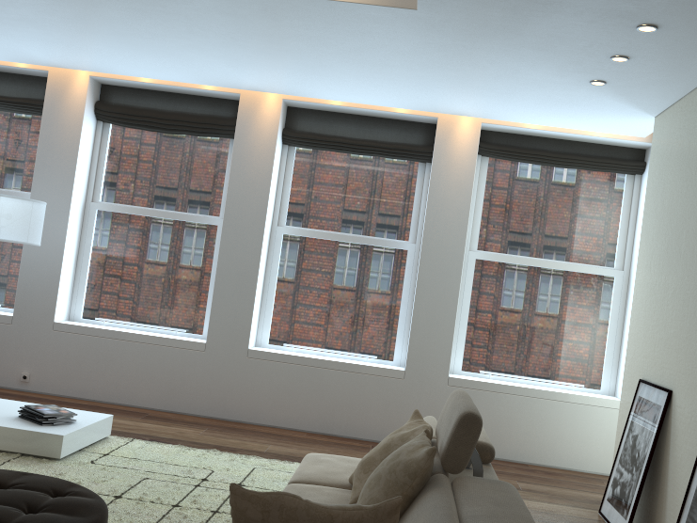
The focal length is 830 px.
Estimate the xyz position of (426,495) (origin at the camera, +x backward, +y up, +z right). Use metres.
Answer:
(-3.05, -0.85, 0.29)

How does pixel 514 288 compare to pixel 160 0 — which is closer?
pixel 160 0

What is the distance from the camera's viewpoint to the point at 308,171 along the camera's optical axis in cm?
805

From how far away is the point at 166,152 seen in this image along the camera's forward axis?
8.16m

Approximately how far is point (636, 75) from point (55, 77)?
5270mm

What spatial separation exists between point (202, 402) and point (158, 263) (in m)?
1.42

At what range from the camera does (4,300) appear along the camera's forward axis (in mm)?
8184

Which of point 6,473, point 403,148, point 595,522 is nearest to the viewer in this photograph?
point 6,473

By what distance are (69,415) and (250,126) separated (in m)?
3.22

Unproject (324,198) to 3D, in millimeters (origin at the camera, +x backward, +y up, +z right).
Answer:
(-8029, 611, -226)

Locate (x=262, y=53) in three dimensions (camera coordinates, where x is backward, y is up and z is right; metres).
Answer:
(-6.19, 1.54, -0.63)

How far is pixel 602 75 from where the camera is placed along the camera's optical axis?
18.3 ft

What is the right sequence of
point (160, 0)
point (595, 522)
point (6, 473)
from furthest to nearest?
point (595, 522)
point (160, 0)
point (6, 473)

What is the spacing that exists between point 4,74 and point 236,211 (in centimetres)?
275

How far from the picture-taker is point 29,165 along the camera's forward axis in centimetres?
826

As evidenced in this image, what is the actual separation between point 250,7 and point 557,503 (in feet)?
13.3

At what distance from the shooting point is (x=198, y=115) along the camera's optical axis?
8.04 meters

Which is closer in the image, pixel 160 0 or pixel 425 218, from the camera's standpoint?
pixel 160 0

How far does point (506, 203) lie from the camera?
7902 mm

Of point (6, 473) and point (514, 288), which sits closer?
point (6, 473)

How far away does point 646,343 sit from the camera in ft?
19.5

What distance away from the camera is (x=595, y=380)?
7.74m

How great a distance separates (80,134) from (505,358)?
14.8 ft
